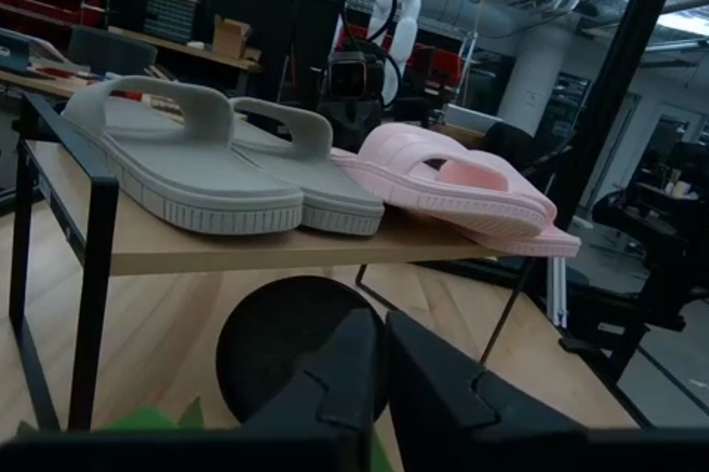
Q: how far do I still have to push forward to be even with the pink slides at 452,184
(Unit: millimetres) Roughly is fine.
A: 216 millimetres.
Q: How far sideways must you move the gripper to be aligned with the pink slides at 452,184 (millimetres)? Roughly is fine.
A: 65 millimetres right.
